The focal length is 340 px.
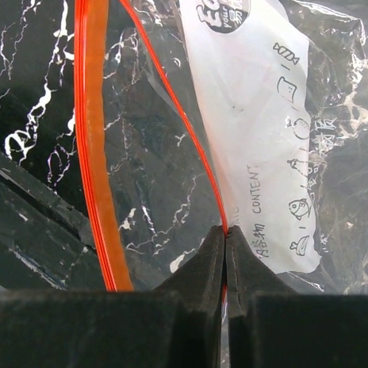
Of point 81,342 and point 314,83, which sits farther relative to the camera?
point 314,83

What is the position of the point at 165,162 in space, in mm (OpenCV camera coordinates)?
(-16, -20, 321)

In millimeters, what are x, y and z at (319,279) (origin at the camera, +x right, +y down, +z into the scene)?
(126, 90, 306)

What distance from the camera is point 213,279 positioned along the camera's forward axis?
86 millimetres

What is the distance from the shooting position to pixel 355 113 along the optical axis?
0.840ft

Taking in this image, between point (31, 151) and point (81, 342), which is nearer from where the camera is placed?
point (81, 342)

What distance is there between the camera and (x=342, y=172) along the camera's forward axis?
273 mm

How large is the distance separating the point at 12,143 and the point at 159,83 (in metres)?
0.169

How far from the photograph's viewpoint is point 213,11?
135mm

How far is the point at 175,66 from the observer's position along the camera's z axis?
29.0 centimetres

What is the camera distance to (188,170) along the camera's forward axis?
31.7 centimetres

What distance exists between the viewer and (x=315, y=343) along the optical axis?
30 millimetres

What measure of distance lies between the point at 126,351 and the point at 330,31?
0.273 meters

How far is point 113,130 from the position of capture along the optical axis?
1.077 ft

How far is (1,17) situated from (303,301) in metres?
0.377

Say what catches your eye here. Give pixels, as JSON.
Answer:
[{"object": "thick orange zipper", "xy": [91, 153]}]

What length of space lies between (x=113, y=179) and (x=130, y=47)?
0.398ft

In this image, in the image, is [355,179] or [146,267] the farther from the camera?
[146,267]
